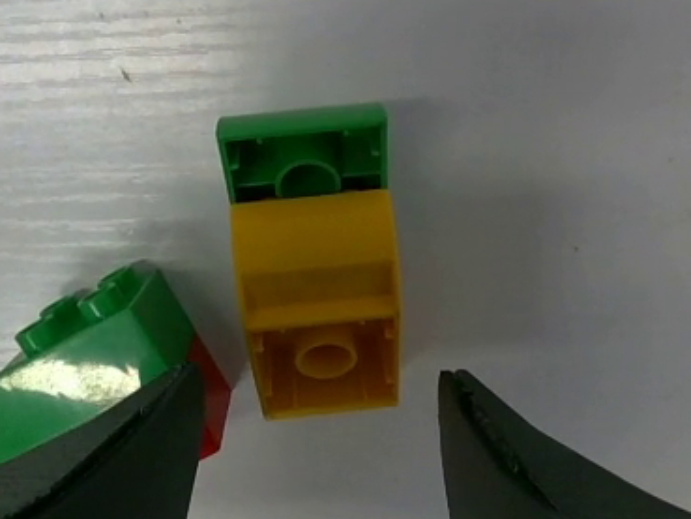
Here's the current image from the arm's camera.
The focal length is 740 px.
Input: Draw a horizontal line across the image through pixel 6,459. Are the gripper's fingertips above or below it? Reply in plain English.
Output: The gripper's fingertips appear above pixel 6,459 in the image.
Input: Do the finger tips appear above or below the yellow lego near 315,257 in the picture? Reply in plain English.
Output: In the picture, the finger tips are below the yellow lego near 315,257.
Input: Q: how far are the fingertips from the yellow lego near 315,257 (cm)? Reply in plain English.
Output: The distance from the fingertips to the yellow lego near 315,257 is 2.6 centimeters.
